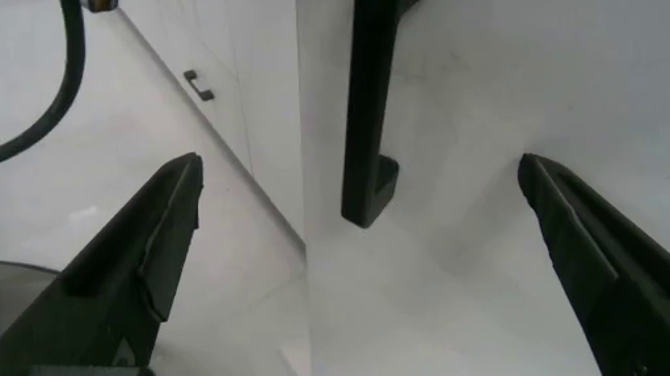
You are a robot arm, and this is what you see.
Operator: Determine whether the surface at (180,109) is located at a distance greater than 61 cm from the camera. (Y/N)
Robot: Y
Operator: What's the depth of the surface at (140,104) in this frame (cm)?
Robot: Roughly 105.6 cm.
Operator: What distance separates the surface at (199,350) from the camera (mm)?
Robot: 661 mm, roughly.
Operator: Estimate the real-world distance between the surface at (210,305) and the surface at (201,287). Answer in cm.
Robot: ~4.0 cm
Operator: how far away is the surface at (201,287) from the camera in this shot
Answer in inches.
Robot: The depth is 28.8 in.
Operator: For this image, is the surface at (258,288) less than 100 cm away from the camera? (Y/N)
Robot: Y
